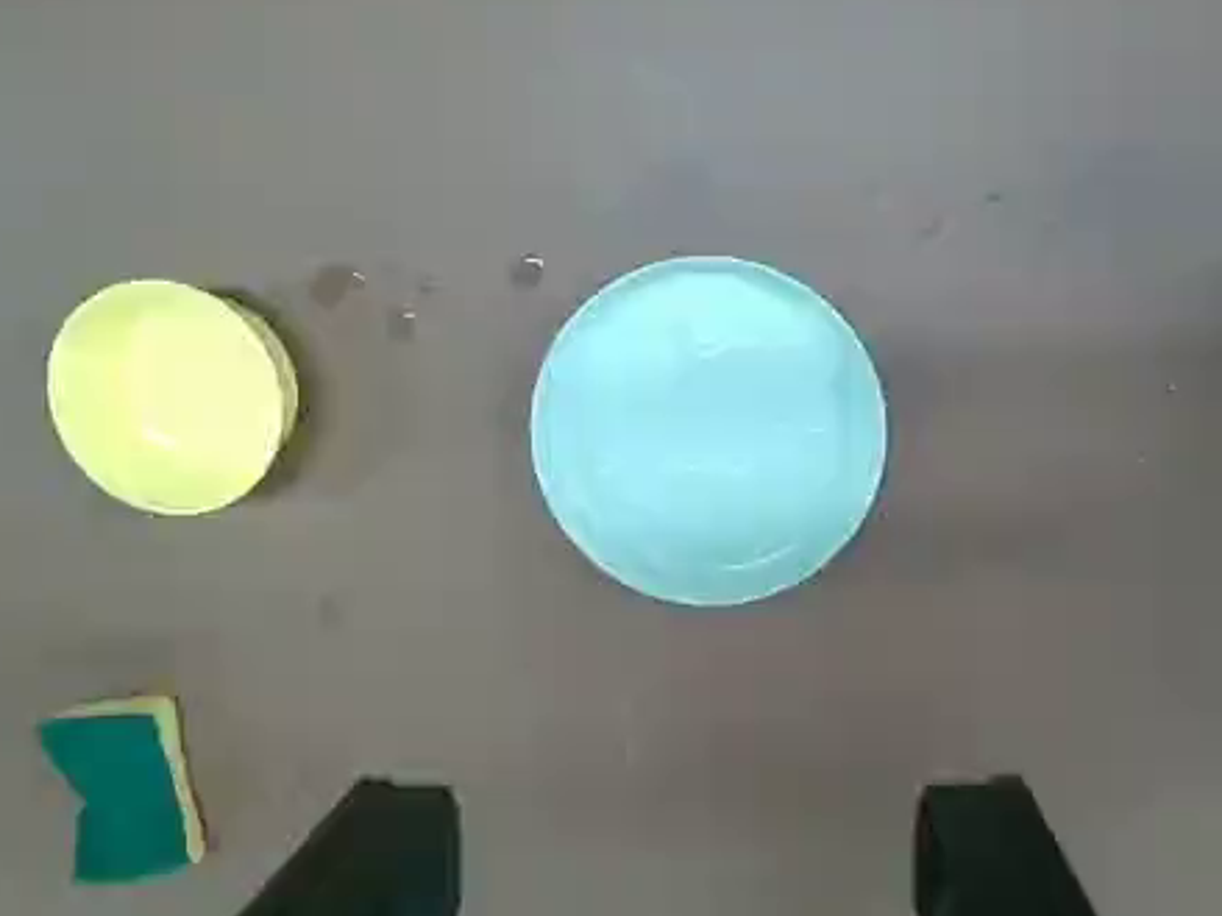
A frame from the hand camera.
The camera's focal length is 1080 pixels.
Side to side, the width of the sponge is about 7 centimetres.
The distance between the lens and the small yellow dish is 57 centimetres.
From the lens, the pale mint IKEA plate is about 57 centimetres away.
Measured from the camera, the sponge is 62 centimetres away.
